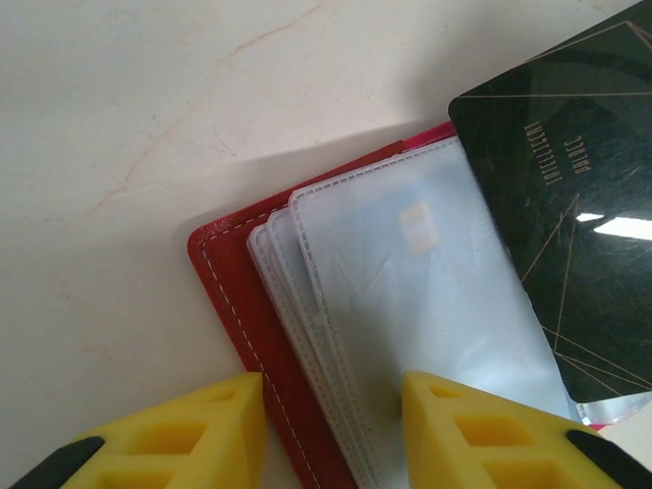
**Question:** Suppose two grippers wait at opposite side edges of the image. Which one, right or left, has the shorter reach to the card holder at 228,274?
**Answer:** left

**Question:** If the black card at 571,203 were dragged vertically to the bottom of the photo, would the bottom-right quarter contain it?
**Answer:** yes

